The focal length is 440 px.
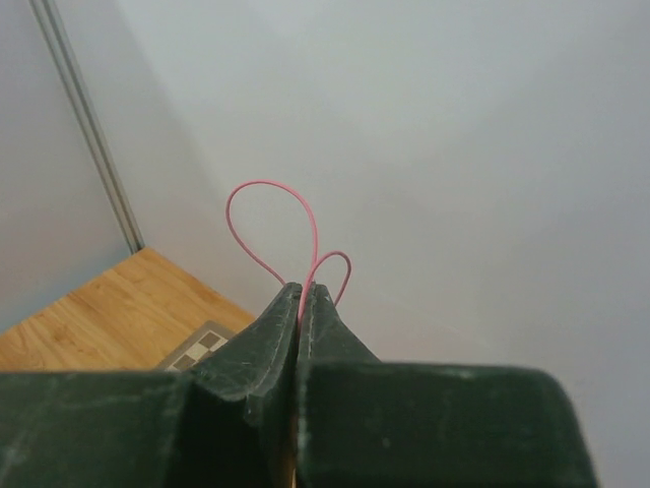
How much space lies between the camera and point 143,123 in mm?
770

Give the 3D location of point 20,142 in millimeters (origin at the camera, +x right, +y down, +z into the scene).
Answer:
(-579, -192, 810)

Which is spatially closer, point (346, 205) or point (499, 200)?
point (499, 200)

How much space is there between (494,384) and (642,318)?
438mm

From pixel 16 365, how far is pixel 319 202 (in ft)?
2.239

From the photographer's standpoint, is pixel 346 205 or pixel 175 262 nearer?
pixel 346 205

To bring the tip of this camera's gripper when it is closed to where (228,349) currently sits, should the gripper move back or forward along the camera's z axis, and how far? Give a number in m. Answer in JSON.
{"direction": "back", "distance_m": 0.060}

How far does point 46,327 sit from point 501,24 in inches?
37.57

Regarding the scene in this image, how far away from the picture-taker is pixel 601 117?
1.069 feet

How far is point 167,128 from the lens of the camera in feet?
2.382

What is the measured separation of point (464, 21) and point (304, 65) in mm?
185

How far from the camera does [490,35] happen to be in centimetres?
34.6

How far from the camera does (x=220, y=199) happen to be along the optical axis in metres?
0.731

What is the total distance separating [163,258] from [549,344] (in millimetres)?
850

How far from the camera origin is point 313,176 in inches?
21.89

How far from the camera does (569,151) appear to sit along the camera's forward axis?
35.2cm

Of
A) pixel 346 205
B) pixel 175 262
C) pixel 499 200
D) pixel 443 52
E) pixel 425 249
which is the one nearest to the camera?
pixel 443 52

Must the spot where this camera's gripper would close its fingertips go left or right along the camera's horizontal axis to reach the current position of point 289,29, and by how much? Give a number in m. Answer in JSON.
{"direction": "left", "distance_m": 0.029}

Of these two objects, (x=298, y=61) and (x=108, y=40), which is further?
(x=108, y=40)

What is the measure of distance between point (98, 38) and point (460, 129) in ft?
2.128

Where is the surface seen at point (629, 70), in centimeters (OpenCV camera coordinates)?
(21.0, -12.0, 30.2)

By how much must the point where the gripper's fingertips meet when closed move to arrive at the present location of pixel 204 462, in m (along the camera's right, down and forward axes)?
(-0.004, 0.006, -0.104)

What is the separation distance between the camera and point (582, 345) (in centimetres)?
43.1

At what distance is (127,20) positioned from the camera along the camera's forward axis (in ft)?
2.110

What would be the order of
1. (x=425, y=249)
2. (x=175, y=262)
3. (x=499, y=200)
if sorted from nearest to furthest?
(x=499, y=200), (x=425, y=249), (x=175, y=262)

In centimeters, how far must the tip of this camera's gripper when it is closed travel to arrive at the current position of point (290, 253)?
52.9

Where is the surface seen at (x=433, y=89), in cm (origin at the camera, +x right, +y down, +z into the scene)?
(9.9, -14.1, 39.8)
